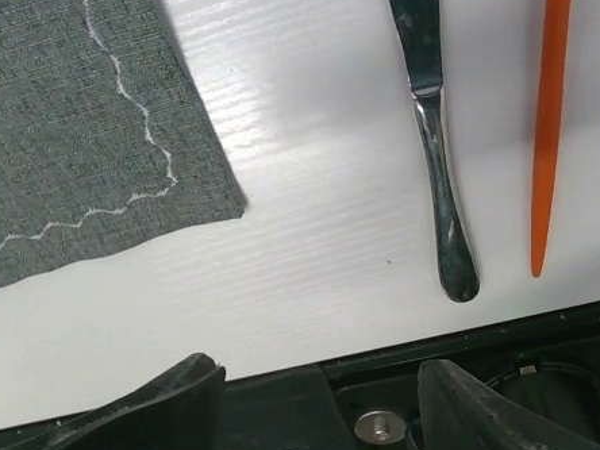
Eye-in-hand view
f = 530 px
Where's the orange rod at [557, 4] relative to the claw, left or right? right
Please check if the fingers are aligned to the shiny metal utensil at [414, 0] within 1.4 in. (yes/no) No
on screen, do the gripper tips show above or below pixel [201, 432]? Above
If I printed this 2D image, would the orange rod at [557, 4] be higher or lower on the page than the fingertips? Higher
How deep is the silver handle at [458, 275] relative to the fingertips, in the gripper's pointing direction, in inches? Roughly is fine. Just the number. 3
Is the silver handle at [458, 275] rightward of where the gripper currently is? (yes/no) Yes
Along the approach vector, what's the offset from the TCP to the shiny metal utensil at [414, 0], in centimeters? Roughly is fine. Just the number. 10
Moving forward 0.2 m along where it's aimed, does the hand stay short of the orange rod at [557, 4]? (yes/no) No
